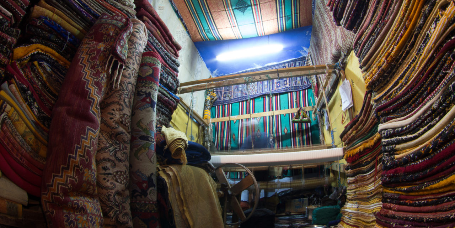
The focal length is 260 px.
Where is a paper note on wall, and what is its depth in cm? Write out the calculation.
Location: (346, 95)
Opposite edges: (345, 79), (345, 110)
Apparent span = 110 − 79 = 31 px
Real span ≈ 31.2 cm
Distance = focal length × real span ÷ apparent span = 260 × 31.2 ÷ 31 = 261.7 cm
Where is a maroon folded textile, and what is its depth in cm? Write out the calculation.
Location: (157, 35)
Opposite edges: (142, 16), (176, 58)
Apparent span = √((176 − 142)² + (58 − 16)²) = 54 px
Real span ≈ 41.9 cm
Distance = focal length × real span ÷ apparent span = 260 × 41.9 ÷ 54 = 201.7 cm
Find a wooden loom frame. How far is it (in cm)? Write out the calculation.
Location: (257, 78)
Opposite edges: (178, 93), (333, 71)
Apparent span = √((333 − 178)² + (93 − 71)²) = 157 px
Real span ≈ 201.3 cm
Distance = focal length × real span ÷ apparent span = 260 × 201.3 ÷ 157 = 333.4 cm
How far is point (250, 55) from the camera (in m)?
4.240
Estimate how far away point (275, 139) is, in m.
4.514
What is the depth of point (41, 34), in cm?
116.5
